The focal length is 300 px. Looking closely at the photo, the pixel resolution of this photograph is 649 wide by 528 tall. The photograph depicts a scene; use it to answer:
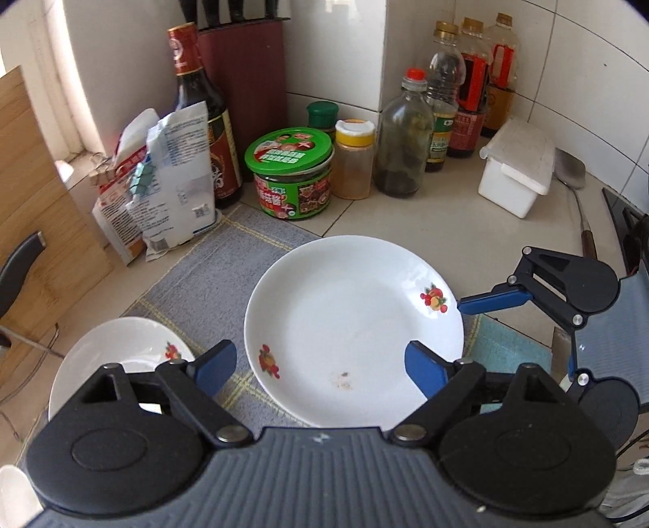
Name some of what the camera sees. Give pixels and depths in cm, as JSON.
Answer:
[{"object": "yellow-capped jar", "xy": [355, 159], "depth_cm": 34.5}, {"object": "green-lidded jar", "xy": [292, 179], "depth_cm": 31.4}, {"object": "white box", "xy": [515, 171], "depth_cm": 32.3}, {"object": "soy bottle", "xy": [224, 149], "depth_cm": 32.2}, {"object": "white bag", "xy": [175, 179], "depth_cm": 29.0}]

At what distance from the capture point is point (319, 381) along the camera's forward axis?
24.2cm

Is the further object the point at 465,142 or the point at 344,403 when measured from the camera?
the point at 465,142

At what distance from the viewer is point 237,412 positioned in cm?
22.4

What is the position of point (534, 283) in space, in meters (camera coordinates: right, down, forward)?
(0.144, 0.008, 0.167)

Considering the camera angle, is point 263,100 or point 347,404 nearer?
point 347,404

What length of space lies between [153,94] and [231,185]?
0.173m

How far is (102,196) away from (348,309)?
30.7 cm

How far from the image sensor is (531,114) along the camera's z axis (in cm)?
51.4

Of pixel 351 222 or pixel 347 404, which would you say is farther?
pixel 351 222

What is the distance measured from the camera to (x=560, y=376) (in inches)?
9.13

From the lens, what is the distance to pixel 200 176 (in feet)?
0.985

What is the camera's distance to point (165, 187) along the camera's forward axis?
11.31 inches

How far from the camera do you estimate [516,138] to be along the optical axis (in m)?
0.386

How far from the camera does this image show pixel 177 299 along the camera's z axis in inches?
11.50

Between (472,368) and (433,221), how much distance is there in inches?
12.04

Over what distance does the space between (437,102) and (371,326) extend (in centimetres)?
31.3

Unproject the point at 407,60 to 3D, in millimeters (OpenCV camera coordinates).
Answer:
(110, -271, 307)
